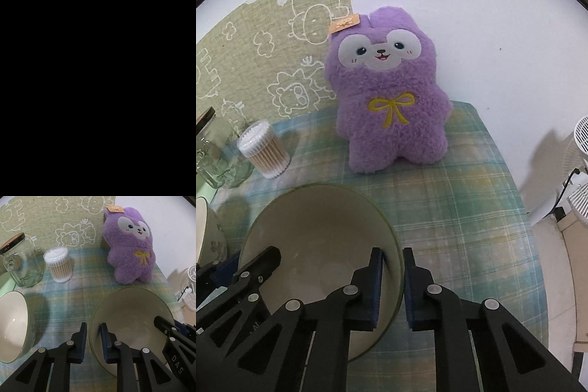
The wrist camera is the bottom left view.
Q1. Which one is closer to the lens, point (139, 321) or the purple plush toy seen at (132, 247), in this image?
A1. Point (139, 321), by the look of it.

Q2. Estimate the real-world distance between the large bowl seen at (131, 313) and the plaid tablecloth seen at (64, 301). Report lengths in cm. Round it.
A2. That's roughly 13 centimetres.

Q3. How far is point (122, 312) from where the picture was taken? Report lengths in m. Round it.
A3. 0.15 metres, roughly.

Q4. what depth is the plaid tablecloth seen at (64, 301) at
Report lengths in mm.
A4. 188 millimetres.

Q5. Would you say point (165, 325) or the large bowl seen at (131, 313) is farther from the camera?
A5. I'd go with the large bowl seen at (131, 313).

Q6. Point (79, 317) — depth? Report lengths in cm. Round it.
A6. Close to 17 centimetres.

